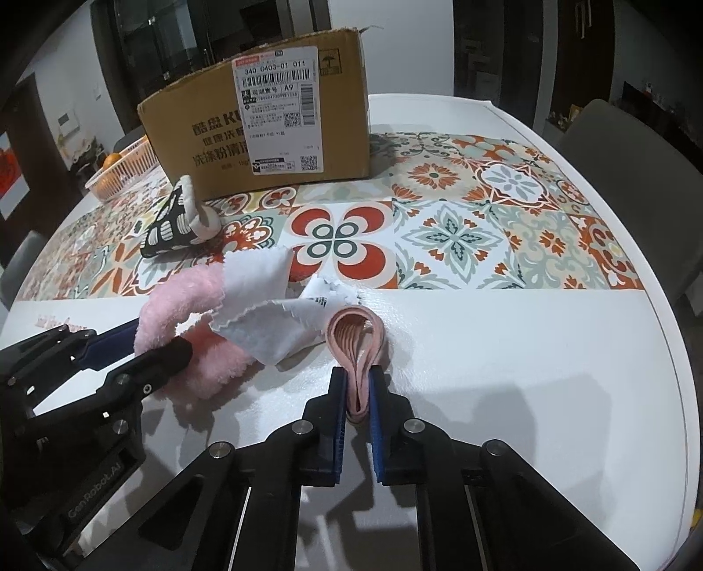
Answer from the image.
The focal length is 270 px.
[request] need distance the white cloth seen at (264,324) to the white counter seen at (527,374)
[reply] That's roughly 5.5 inches.
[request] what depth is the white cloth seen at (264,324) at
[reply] Estimated at 4.8 inches.
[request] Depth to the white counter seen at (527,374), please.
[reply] That's 4.9 inches.
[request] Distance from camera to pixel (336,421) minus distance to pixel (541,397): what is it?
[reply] I'd say -1.3 inches.
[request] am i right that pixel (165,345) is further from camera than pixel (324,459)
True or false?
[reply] true
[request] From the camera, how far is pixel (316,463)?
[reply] 2.6 inches, roughly.
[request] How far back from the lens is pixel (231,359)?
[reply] Close to 5.2 inches.
